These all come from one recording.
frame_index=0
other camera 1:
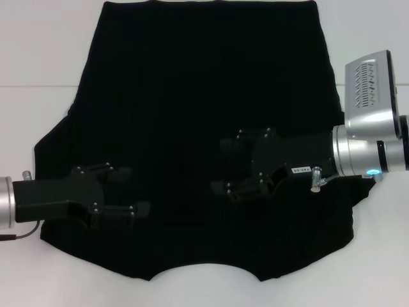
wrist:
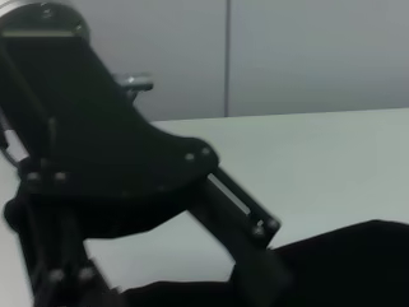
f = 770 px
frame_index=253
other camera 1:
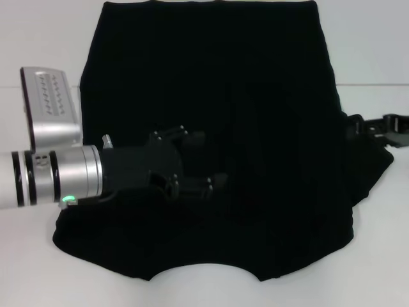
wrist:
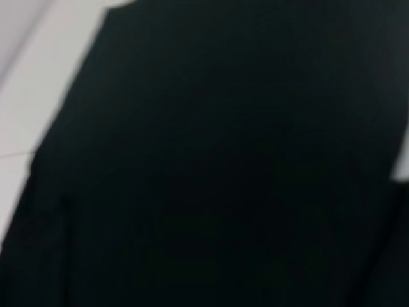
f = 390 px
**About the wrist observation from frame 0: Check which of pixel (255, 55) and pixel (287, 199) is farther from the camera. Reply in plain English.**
Of pixel (255, 55) and pixel (287, 199), the one with the larger depth is pixel (255, 55).

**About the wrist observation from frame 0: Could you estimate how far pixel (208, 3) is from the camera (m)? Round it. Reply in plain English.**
Measured from the camera, pixel (208, 3) is 0.72 metres away.

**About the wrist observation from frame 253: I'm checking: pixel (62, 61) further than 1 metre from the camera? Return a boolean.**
false

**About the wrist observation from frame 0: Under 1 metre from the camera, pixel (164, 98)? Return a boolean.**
true

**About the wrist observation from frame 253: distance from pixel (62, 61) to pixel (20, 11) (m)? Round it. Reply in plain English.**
Pixel (62, 61) and pixel (20, 11) are 0.32 metres apart.

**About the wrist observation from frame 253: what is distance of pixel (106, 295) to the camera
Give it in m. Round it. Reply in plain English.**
The range from the camera to pixel (106, 295) is 0.35 metres.

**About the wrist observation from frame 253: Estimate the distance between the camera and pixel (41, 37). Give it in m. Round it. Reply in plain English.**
The camera's distance to pixel (41, 37) comes out to 0.82 metres.

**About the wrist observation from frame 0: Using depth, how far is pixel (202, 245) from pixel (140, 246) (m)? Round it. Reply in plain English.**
The distance separating pixel (202, 245) and pixel (140, 246) is roughly 0.04 metres.

